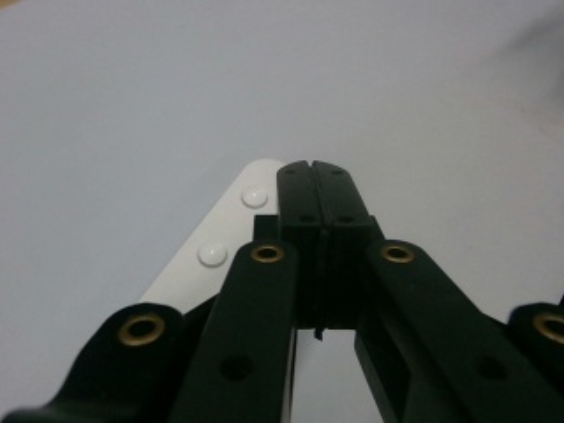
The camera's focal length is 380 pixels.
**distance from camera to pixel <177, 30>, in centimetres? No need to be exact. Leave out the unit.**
36

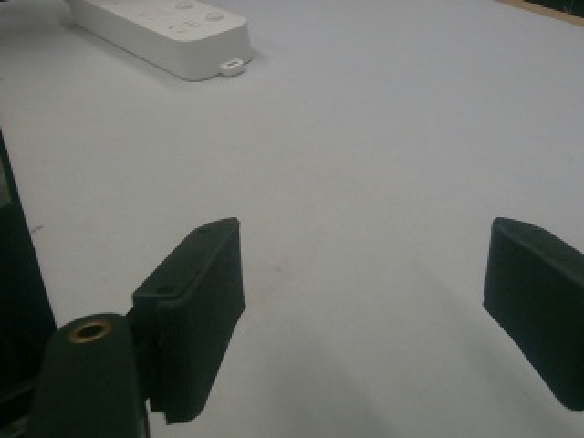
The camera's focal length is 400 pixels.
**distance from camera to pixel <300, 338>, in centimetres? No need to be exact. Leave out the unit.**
15

